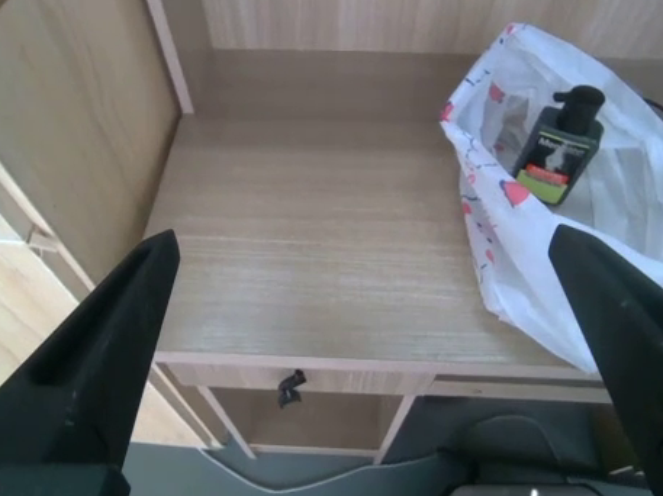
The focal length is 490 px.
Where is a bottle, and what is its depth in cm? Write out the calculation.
Location: (560, 147)
Opposite edges: (535, 127), (592, 156)
Apparent size = sqrt((592 - 535)^2 + (156 - 127)^2) = 64 px
True size: about 5.9 cm
Depth = focal length * true size / apparent size = 490 * 5.9 / 64 = 45.2 cm
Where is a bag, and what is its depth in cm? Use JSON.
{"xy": [634, 200], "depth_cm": 49.7}
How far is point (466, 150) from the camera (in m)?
0.45
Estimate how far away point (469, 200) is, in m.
0.50
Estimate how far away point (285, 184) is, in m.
0.54
